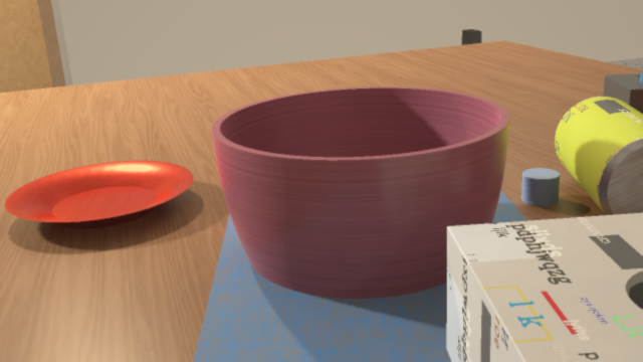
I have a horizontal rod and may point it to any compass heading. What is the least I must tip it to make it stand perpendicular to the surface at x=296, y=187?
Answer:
About 4 degrees.
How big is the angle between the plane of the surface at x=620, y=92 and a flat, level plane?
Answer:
About 89 degrees.
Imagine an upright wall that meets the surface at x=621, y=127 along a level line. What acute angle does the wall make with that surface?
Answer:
About 70 degrees.
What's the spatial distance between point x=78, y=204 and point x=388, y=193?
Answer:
About 301 millimetres.
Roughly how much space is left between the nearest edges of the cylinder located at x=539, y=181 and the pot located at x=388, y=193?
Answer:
About 51 millimetres.
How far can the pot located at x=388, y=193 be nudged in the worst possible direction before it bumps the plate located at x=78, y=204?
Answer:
About 66 millimetres.
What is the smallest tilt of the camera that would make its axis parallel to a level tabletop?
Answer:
About 19 degrees.
